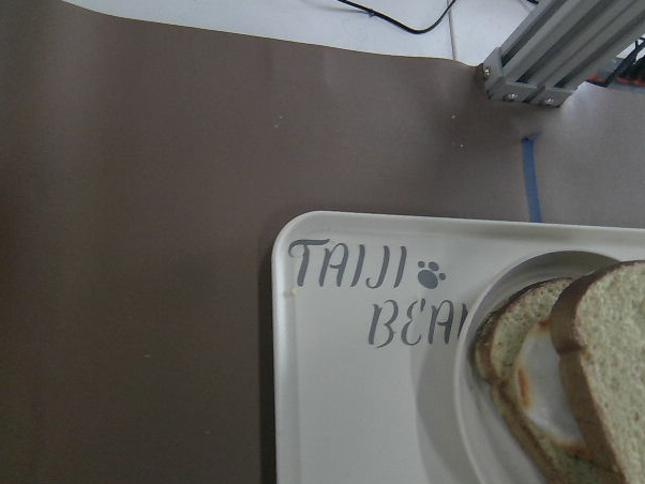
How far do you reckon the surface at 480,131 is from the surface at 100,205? 10.7 inches
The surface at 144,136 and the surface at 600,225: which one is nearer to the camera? the surface at 144,136
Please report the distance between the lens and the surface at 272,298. 11.8 inches
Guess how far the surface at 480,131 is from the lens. 14.9 inches
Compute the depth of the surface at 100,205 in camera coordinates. 11.7 inches
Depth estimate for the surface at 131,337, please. 11.1 inches
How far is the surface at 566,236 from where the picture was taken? 14.4 inches
